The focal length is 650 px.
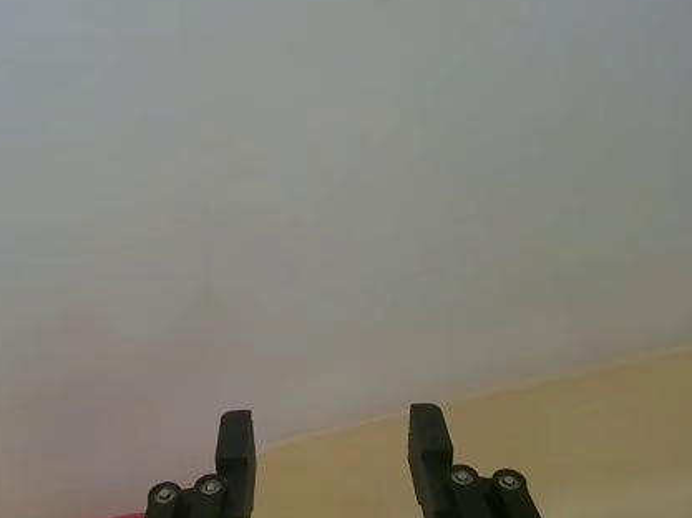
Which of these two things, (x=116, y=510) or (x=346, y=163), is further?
(x=116, y=510)

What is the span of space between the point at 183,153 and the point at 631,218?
245 mm

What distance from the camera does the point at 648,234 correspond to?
35.3cm

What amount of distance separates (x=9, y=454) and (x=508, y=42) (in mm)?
441

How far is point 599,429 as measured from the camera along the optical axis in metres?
0.341

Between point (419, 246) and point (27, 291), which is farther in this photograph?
point (27, 291)

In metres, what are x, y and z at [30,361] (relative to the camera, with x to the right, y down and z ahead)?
(-0.219, 0.071, 0.438)

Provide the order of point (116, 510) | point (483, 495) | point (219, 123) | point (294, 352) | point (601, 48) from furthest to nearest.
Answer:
point (116, 510), point (294, 352), point (219, 123), point (601, 48), point (483, 495)

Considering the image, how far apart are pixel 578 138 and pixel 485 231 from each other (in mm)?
66

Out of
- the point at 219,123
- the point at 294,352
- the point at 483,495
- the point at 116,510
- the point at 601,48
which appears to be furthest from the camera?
the point at 116,510

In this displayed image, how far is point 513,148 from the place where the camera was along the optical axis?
0.345 meters

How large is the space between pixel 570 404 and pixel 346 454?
0.125 meters

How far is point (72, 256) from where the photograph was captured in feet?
1.323

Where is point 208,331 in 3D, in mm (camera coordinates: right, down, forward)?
(-88, 46, 410)

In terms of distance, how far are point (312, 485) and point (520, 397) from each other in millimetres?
130

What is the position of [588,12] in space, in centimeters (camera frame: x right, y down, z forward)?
(11.5, -11.7, 32.2)

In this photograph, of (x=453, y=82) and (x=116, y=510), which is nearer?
(x=453, y=82)

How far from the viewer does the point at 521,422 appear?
0.347m

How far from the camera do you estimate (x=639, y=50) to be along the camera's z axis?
1.072 feet

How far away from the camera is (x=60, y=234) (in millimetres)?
399

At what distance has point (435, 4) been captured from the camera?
327 mm

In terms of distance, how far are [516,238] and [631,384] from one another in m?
0.094

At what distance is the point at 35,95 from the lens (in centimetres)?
36.5
